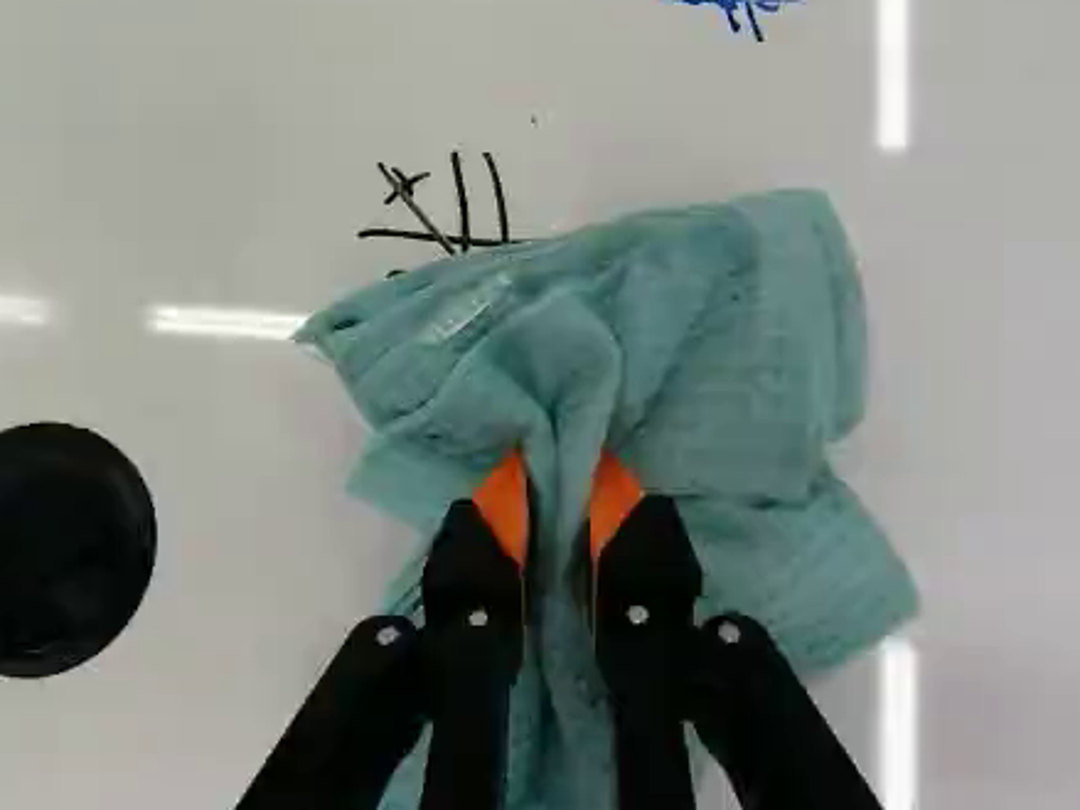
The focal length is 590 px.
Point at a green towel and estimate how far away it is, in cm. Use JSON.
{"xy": [687, 340], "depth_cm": 20.2}
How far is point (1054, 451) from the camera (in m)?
0.21
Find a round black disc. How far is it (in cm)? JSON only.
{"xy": [35, 550], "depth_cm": 21.2}
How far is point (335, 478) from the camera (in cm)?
21.5
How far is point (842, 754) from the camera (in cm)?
9.9
